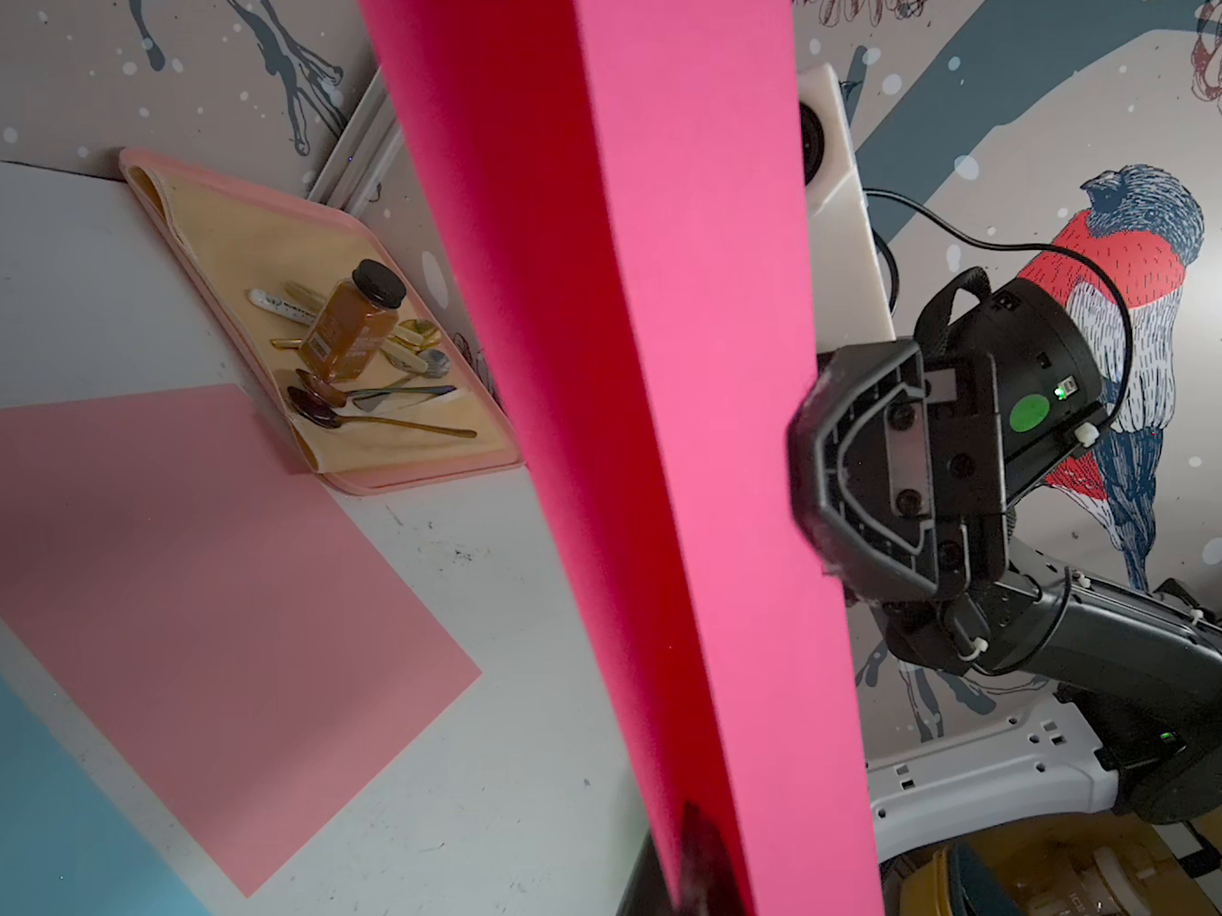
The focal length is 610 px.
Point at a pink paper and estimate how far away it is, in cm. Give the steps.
Location: (162, 553)
Endpoints: (36, 406), (364, 784)
Size in the image = √((364 − 36)² + (784 − 406)²) = 500 px
Real size ≈ 29.5 cm
Distance from the camera = focal length × real size / size in the image = 610 × 29.5 / 500 = 36.0 cm
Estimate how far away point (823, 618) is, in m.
0.126
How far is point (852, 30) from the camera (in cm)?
57.9
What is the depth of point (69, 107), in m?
0.504
